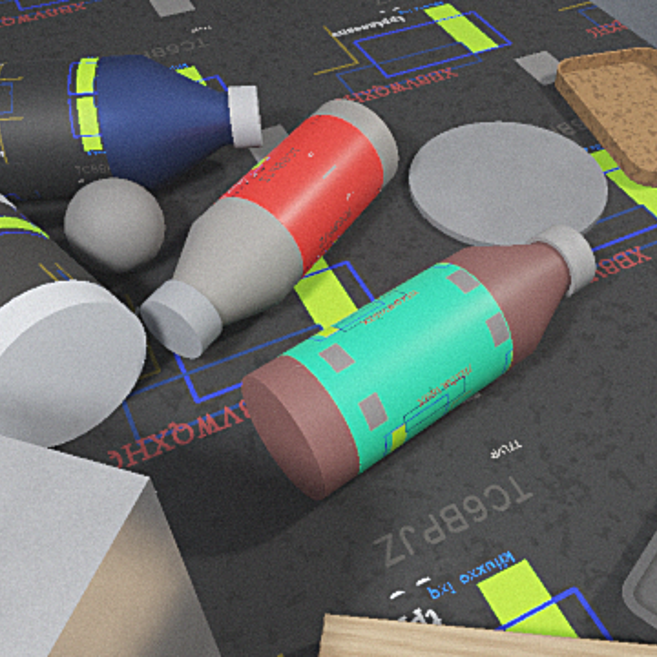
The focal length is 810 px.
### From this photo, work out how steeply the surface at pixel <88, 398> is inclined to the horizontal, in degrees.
90

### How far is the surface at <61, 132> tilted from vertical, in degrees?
31

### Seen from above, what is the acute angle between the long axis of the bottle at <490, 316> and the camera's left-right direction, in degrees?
37

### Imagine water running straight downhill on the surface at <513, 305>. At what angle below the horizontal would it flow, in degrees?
42

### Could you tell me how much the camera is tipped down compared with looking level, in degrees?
48

